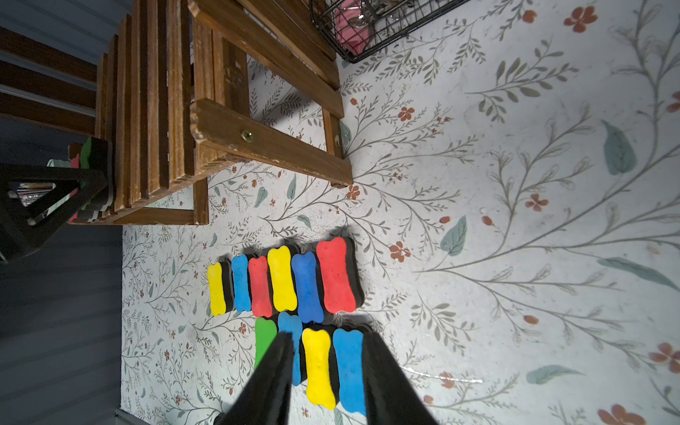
I'm aiming for the blue eraser seen at [303, 263]: left or right from here?
[1] right
[2] left
-> 2
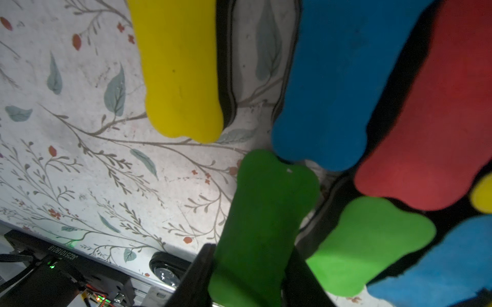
I'm aiming for the green eraser seen at [277, 193]: left or right from here?
[1] left
[2] right
-> 2
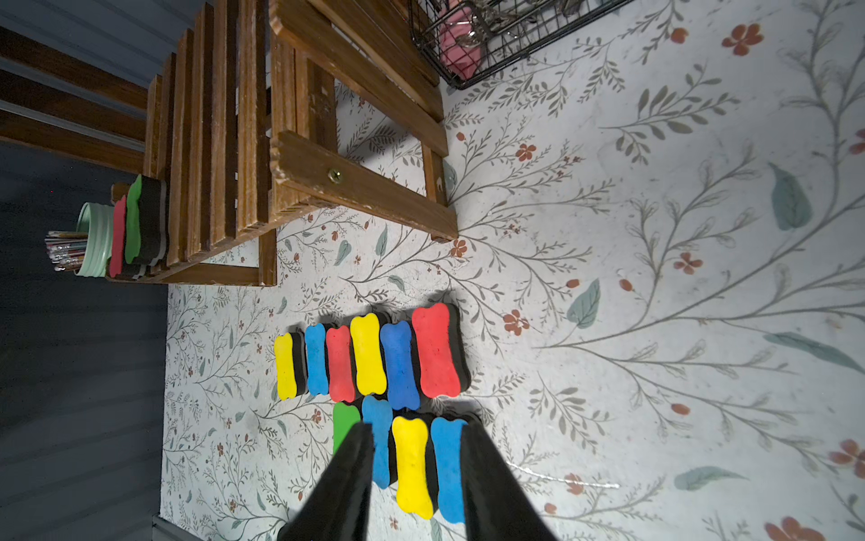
I'm aiming for the blue eraser seen at [403, 397]: left or right from here?
[1] right
[2] left
-> 2
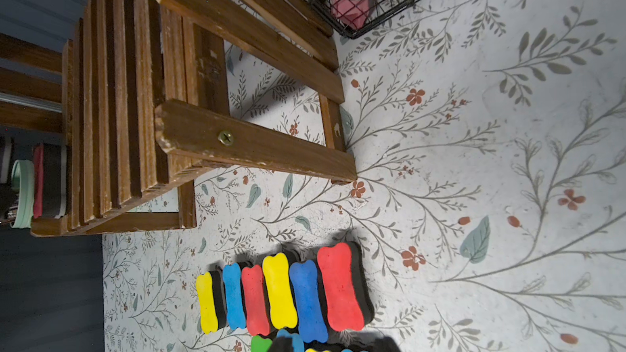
I'm aiming for the blue eraser seen at [303, 272]: left or right from here?
[1] right
[2] left
-> 2
